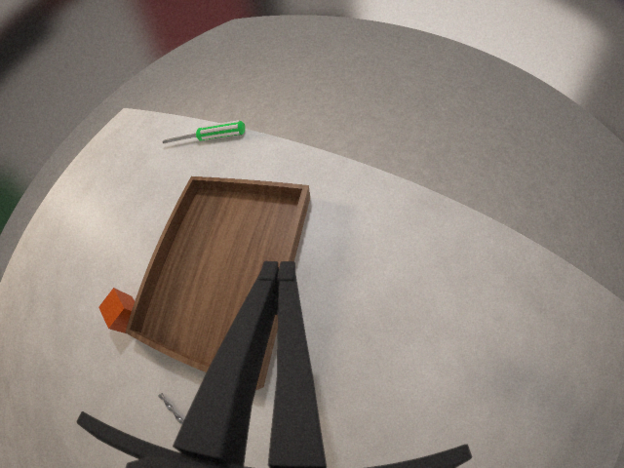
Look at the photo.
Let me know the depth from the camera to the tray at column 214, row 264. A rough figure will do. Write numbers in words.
Twenty-two centimetres
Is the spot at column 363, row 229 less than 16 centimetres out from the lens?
No
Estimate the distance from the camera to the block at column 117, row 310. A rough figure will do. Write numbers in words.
Eighteen centimetres
